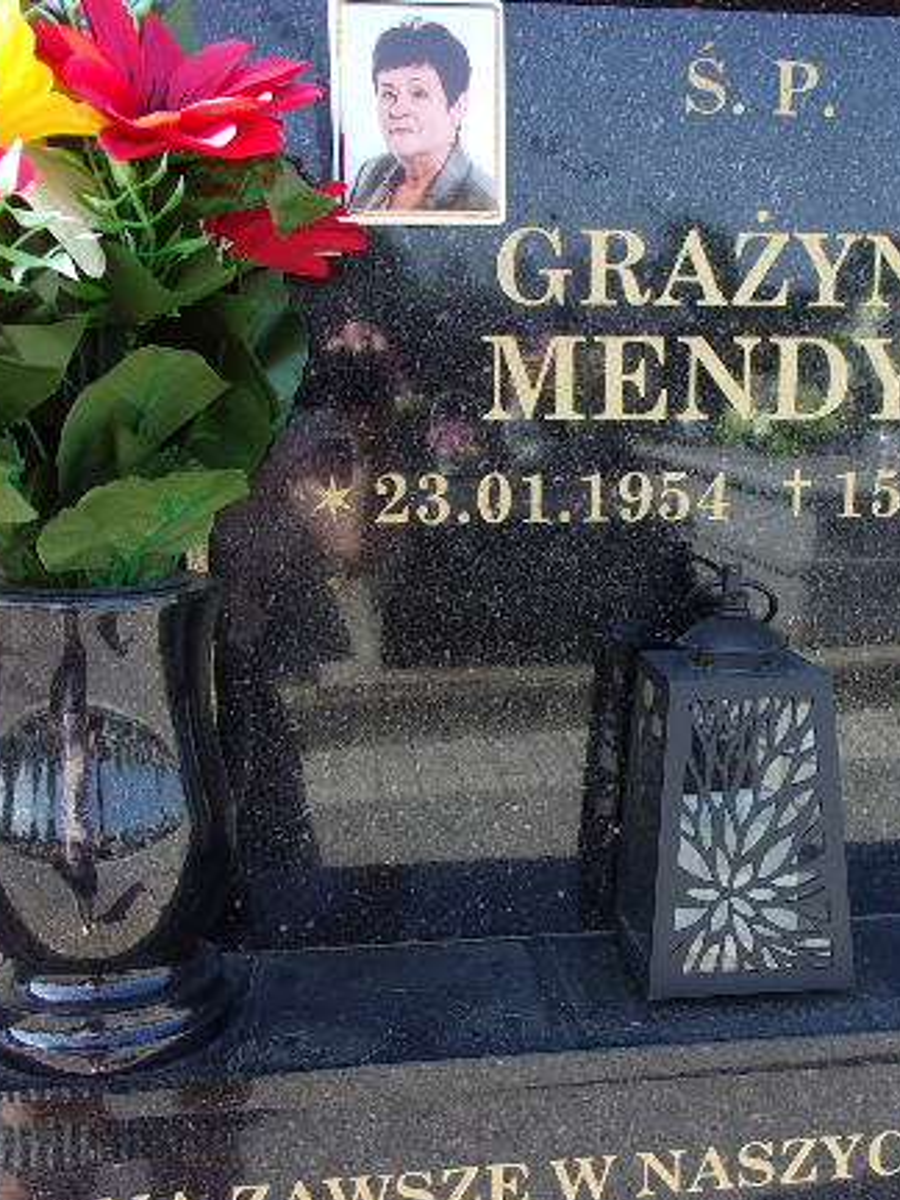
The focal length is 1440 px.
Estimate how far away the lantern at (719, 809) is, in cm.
61.8
